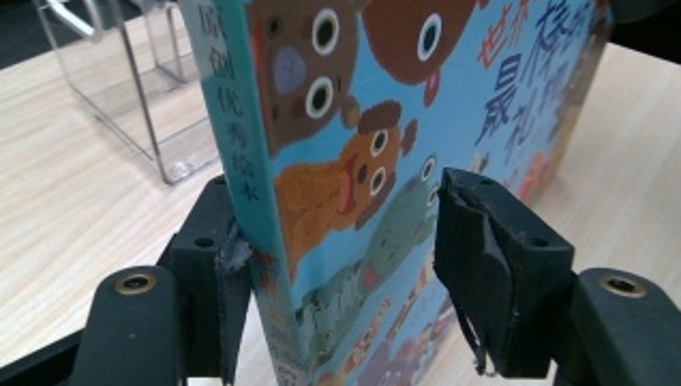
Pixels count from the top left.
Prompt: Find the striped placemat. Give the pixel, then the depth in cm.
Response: No striped placemat in view, so I can't say.

